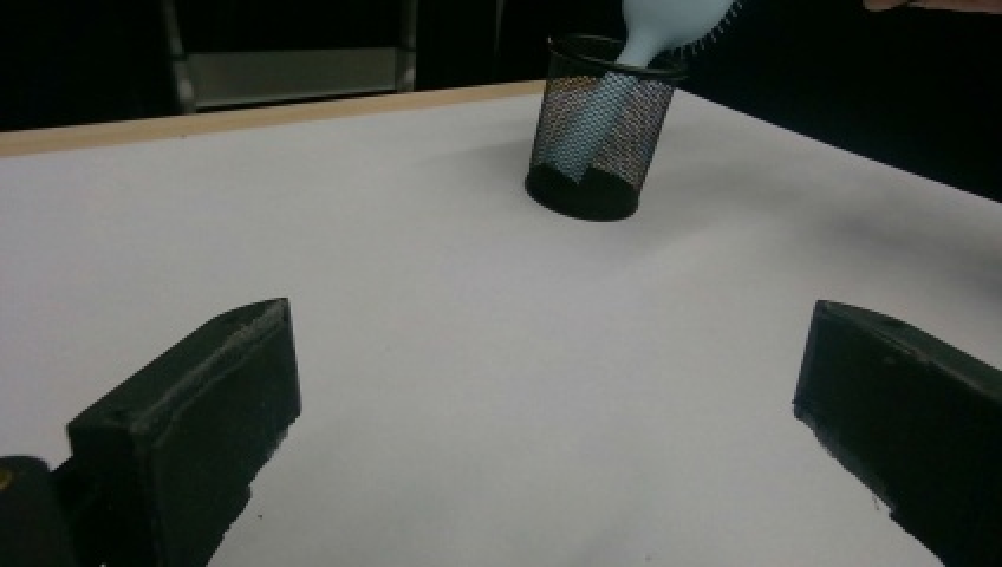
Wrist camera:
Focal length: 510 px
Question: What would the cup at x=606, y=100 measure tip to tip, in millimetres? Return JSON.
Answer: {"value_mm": 126}

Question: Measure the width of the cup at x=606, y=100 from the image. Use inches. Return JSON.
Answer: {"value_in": 3.0}

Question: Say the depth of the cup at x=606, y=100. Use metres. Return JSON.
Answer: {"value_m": 0.296}

